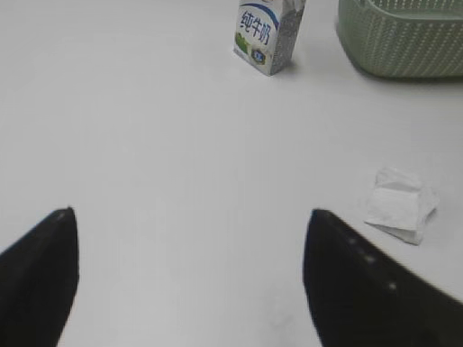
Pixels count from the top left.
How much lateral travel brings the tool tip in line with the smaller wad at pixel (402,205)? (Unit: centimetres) 18.5 cm to the right
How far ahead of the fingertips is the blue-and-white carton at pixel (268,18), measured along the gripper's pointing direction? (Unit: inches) 15.2 in
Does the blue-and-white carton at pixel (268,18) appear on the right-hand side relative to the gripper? yes
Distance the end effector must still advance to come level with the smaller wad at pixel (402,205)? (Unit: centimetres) 23.5 cm
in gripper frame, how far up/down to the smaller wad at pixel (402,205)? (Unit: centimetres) 12.7 cm down
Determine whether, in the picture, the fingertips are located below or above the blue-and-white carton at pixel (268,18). below
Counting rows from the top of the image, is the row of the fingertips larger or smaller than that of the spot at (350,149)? larger
